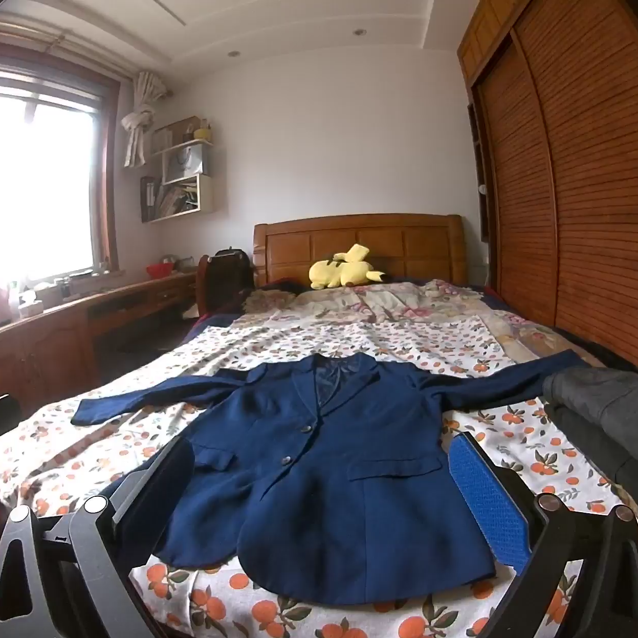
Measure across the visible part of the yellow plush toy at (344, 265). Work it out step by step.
Real span ≈ 37.5 cm
Edge pixels: (309, 272), (367, 262)
Apparent span = √((367 - 309)² + (272 - 262)²) = 59 px
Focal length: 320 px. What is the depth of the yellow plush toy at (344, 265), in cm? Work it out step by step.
Distance = focal length · real span / apparent span = 320 · 37.5 / 59 = 203.4 cm
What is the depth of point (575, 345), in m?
0.68
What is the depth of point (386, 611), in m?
0.21
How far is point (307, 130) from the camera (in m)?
1.94
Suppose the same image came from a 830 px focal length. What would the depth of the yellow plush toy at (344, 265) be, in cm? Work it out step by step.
Distance = focal length · real span / apparent span = 830 · 37.5 / 59 = 527.5 cm
